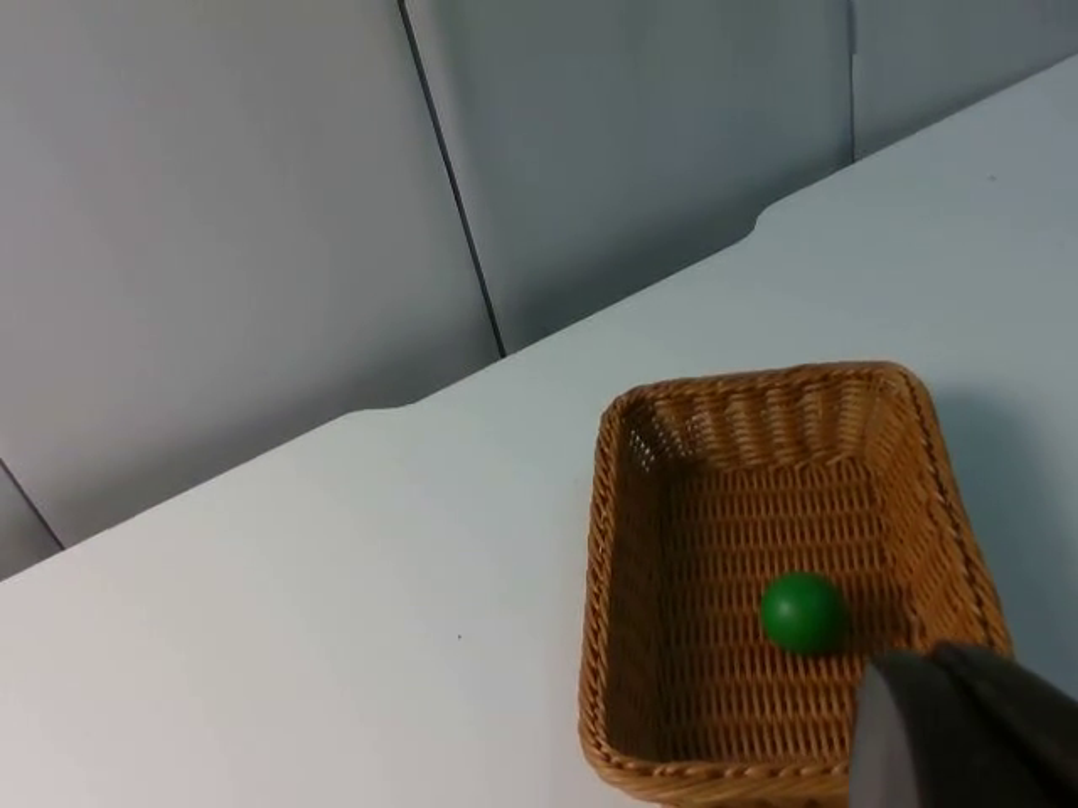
- object width the ball: 1.7 inches
- the ball at pixel (802, 611) distance from the basket at pixel (593, 554): 4.5 inches
- measured depth of the ball: 21.0 inches
- the basket range from camera: 22.5 inches
